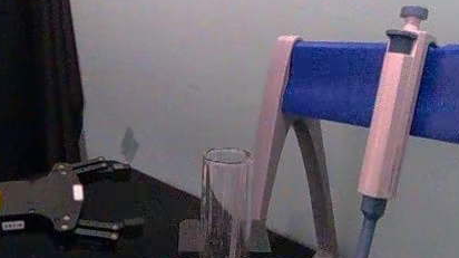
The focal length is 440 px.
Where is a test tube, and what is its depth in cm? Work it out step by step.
Position in the image: (225, 210)
Edge pixels: (202, 234), (249, 235)
Span in the image = √((249 - 202)² + (235 - 234)²) = 47 px
True span ≈ 1.5 cm
Depth = focal length × true span / span in the image = 440 × 1.5 / 47 = 14.0 cm
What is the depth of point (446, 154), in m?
0.421
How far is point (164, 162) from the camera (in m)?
0.806
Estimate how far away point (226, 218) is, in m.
0.140
